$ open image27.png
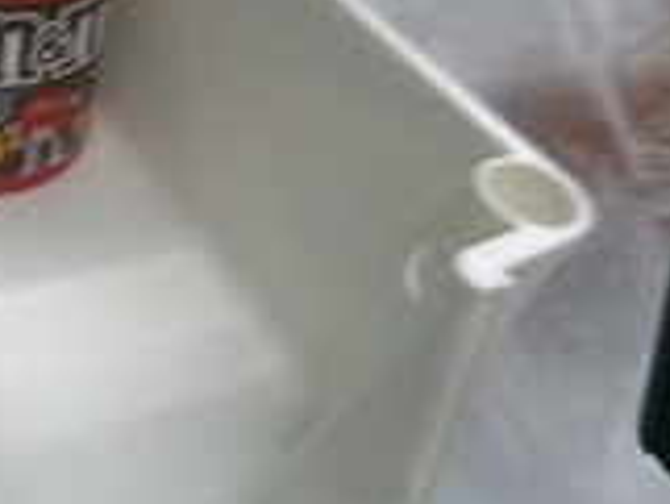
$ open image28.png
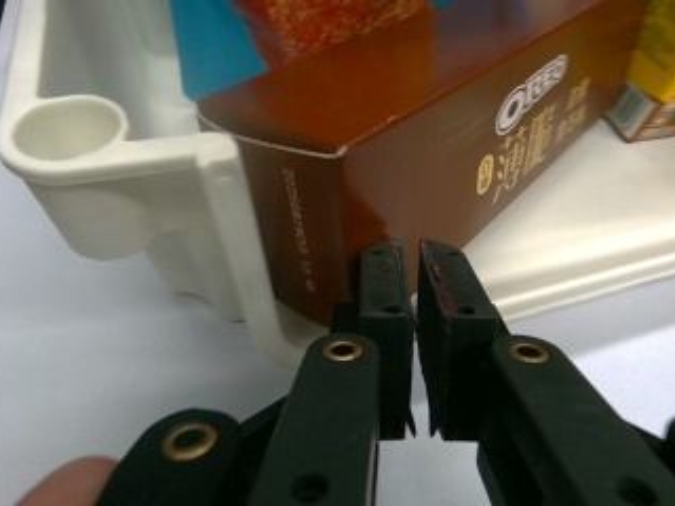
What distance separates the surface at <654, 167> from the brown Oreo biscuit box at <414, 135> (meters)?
0.226 m
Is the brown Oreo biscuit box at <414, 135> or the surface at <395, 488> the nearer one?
the brown Oreo biscuit box at <414, 135>
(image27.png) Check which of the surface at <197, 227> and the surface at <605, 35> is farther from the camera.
the surface at <197, 227>
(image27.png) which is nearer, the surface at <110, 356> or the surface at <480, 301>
the surface at <480, 301>
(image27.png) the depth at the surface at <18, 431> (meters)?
0.180 m
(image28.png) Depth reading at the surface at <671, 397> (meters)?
0.188 m
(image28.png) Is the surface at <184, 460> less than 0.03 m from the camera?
nope
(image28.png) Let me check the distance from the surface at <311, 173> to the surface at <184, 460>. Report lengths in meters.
0.062 m
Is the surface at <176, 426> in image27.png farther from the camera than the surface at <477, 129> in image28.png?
yep
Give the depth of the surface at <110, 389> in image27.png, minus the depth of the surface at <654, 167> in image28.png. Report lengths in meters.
-0.063 m
